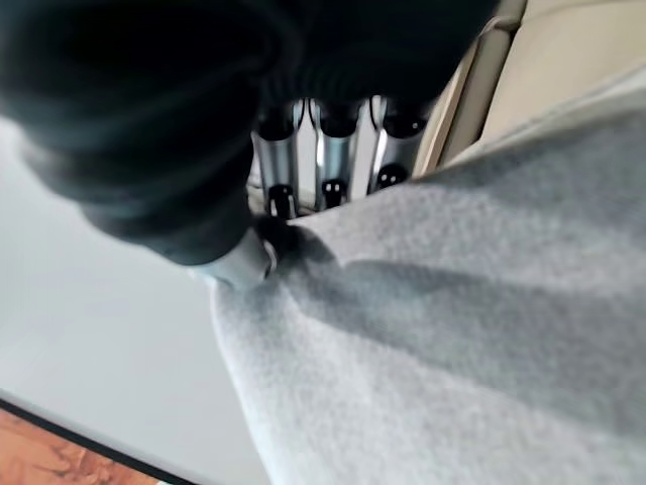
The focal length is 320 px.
Which of point 158,452 or point 253,388 is the shorter distance from the camera? Point 253,388 is closer.
Given point 283,446 and point 80,361, return the one farther from the camera. Probably point 80,361.
distance from camera to point 631,182? 73 millimetres from the camera.
